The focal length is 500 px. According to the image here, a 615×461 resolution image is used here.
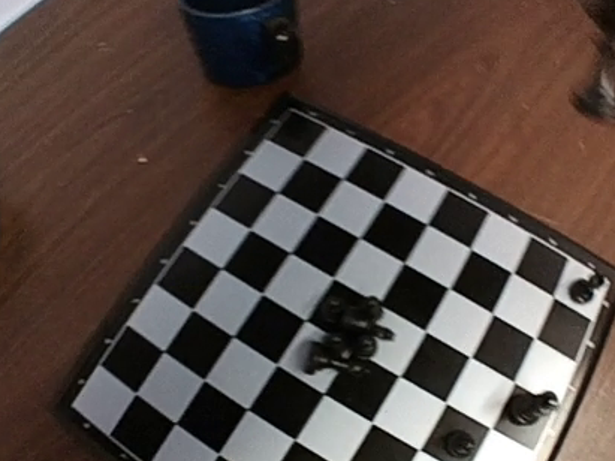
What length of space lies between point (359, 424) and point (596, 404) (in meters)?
0.160

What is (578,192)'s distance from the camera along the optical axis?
34.4 centimetres

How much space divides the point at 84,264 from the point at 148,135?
0.371 ft

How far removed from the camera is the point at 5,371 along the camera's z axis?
30.9cm

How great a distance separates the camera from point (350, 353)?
0.279 m

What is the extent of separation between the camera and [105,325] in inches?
11.97

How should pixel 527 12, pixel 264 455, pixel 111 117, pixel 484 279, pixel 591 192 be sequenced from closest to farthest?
pixel 264 455
pixel 484 279
pixel 591 192
pixel 111 117
pixel 527 12

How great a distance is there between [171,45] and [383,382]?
33.8 centimetres

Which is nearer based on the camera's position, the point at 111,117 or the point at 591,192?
the point at 591,192

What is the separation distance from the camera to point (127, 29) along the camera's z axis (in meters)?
0.442

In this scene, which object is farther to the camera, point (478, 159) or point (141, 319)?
point (478, 159)

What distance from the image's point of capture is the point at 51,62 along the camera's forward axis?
0.434m

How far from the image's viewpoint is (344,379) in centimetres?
28.1

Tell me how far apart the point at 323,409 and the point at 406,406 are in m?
0.047

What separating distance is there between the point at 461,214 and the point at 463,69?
0.489 ft

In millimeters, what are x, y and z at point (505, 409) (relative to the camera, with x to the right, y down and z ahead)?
(116, 104, 267)

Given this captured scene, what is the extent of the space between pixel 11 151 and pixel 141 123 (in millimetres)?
127

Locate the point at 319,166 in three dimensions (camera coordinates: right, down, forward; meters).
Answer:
(0.008, -0.043, 0.343)

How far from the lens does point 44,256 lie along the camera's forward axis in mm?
345

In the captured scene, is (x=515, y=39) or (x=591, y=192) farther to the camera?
(x=515, y=39)

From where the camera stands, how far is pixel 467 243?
31.3cm

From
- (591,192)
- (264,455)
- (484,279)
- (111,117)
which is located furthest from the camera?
(111,117)

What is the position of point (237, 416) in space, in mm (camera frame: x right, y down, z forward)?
(-42, 107, 276)
